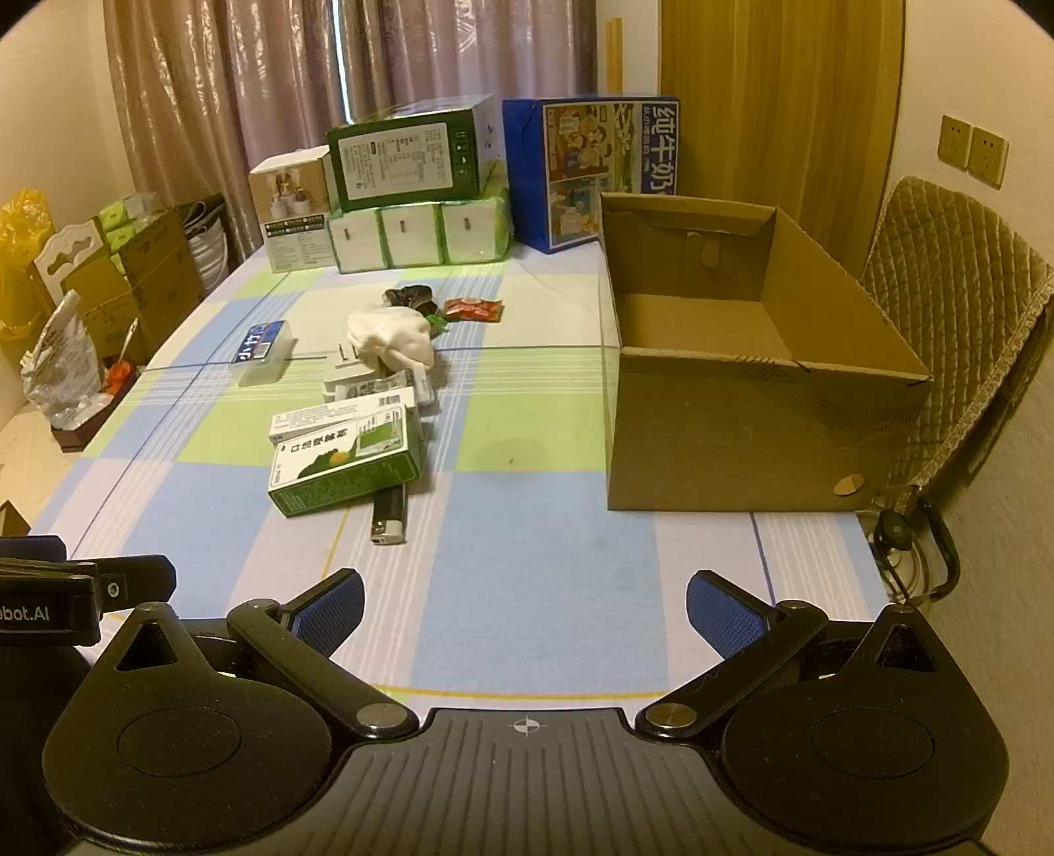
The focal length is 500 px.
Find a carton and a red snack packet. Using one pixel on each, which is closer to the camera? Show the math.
Carton: at (294, 191), depth ≈ 60.2 cm
Red snack packet: at (462, 307), depth ≈ 53.9 cm
Depths: 53.9 < 60.2
Closer to the camera: red snack packet
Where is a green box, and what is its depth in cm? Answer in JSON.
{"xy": [371, 453], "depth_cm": 34.0}
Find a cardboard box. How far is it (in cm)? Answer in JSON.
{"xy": [759, 384], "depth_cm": 25.5}
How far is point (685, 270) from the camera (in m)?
0.532
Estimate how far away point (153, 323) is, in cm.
106.6
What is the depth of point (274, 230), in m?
0.647
